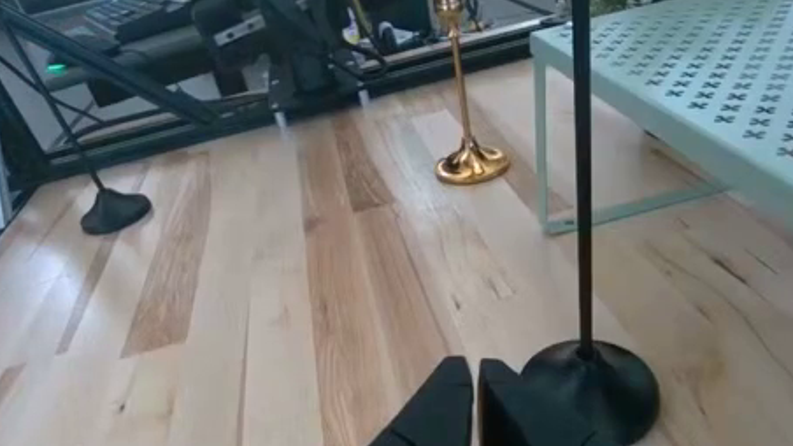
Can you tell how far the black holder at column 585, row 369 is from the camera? 266 millimeters
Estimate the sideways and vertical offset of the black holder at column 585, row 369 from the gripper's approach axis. 66 millimeters right, 75 millimeters down
